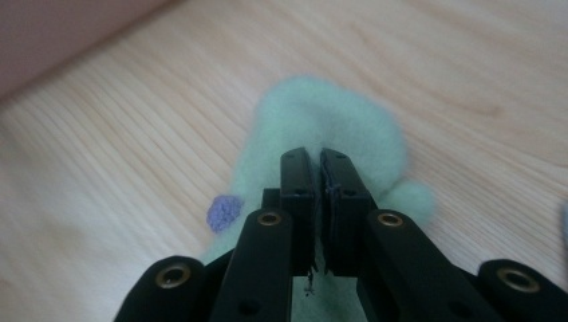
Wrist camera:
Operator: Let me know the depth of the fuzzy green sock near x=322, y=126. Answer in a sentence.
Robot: Its depth is about 101 millimetres.
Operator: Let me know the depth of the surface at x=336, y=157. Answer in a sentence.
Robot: Its depth is about 87 millimetres.
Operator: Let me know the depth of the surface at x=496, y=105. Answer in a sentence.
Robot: Its depth is about 152 millimetres.
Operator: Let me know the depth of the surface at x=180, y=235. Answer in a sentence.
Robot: Its depth is about 133 millimetres.
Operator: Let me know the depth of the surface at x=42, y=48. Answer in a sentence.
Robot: Its depth is about 164 millimetres.
